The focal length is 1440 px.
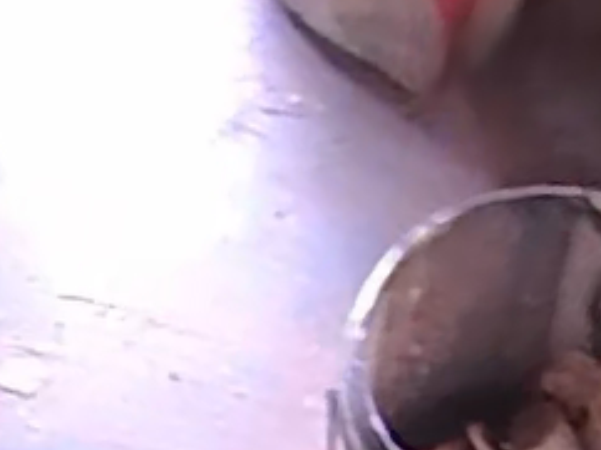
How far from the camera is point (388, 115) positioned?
1620mm

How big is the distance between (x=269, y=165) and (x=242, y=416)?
0.34 metres

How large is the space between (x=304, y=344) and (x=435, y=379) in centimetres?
23.2

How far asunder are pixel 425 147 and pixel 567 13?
1.057 ft

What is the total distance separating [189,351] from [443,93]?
1.295 ft

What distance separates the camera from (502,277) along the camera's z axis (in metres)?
1.12

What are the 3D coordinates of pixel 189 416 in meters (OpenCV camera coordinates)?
(-0.107, 0.187, 1.401)

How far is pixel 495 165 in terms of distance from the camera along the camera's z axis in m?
1.42

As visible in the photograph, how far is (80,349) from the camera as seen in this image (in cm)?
146.6

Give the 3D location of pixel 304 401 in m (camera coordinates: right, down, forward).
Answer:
(0.004, 0.169, 1.385)

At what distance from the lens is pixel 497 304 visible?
45.02 inches

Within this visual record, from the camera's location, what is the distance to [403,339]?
1.15m

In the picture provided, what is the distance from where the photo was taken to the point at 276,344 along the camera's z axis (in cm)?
142.6

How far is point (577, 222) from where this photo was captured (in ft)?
3.54

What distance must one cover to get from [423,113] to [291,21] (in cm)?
23.1

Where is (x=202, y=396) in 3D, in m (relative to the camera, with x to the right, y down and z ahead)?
(-0.096, 0.169, 1.418)

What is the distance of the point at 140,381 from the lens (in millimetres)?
1429
